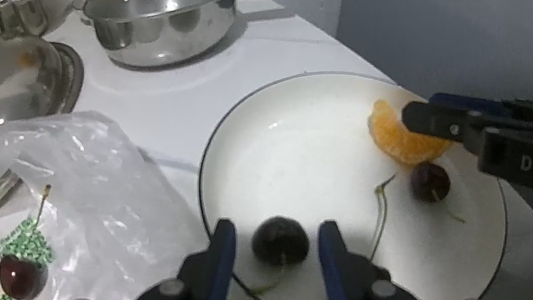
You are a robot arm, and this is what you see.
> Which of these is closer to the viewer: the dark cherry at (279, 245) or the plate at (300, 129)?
the dark cherry
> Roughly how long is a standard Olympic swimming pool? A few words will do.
About 50 metres
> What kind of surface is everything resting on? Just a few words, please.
A white tabletop
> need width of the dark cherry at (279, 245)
2.7 cm
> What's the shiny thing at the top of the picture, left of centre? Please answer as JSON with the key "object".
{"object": "metal pot"}
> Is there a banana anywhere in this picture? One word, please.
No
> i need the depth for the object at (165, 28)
24.2 cm
